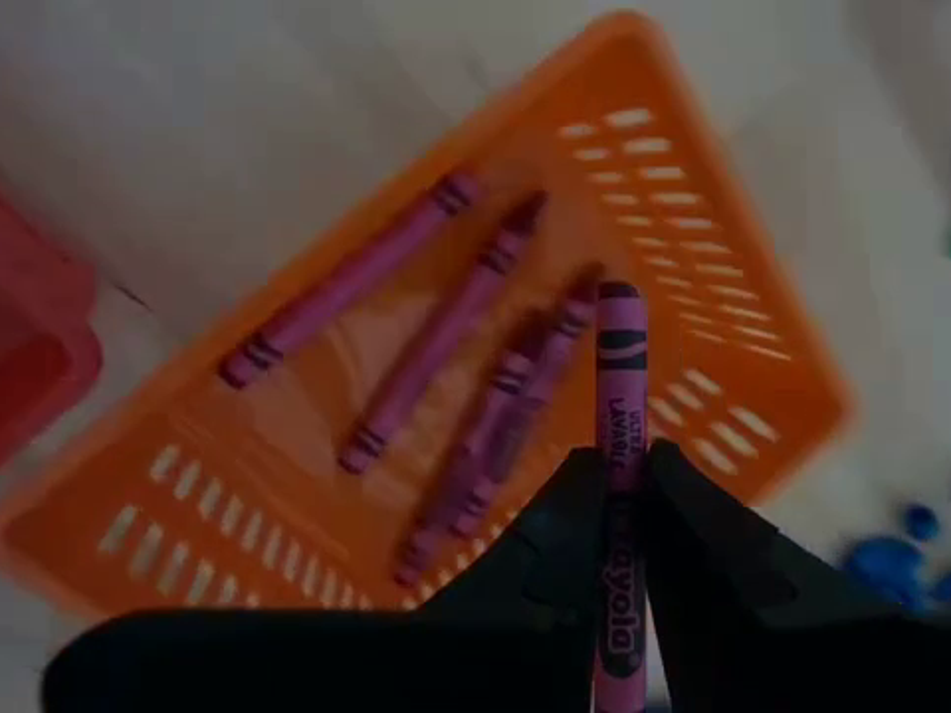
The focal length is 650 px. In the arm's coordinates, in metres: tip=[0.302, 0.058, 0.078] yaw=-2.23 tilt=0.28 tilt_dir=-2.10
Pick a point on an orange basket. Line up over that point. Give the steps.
Orange basket: at (712, 218)
Where the gripper would land: (516, 332)
Gap right in the image ≈ 0.035 m
Gap up in the image ≈ 0.036 m
Image right, in the arm's axes = (cos(yaw), sin(yaw)) = (cos(-2.23), sin(-2.23)) = (-0.612, -0.790)
Image up, in the arm's axes = (-sin(yaw), cos(yaw)) = (0.790, -0.612)
Move = gap right × image right + gap up × image up = 0.035 × (-0.612, -0.790) + 0.036 × (0.790, -0.612) = (0.007, -0.050) m
Target = tip + move = (0.302, 0.058) + (0.007, -0.050) = (0.309, 0.008) m
Length of the move = √(0.007² + (-0.050)²) = 0.050 m
Already lined up (within 0.02 m)? 0.050 ≥ 0.02, so no
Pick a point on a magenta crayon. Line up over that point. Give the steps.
Magenta crayon: at (617, 397)
Where the gripper would land: (516, 332)
Gap right in the image ≈ -0.004 m
Gap up in the image ≈ 0.016 m (as if seen from straight overhead; perspective puts the point's pixel below the landing spot)
Image right, in the arm's axes = (cos(yaw), sin(yaw)) = (cos(-2.23), sin(-2.23)) = (-0.612, -0.790)
Image up, in the arm's axes = (-sin(yaw), cos(yaw)) = (0.790, -0.612)
Move = gap right × image right + gap up × image up = -0.004 × (-0.612, -0.790) + 0.016 × (0.790, -0.612) = (0.015, -0.007) m
Target = tip + move = (0.302, 0.058) + (0.015, -0.007) = (0.317, 0.051) m
Length of the move = √(0.015² + (-0.007)²) = 0.017 m
Already lined up (within 0.02 m)? 0.017 < 0.02, so yes
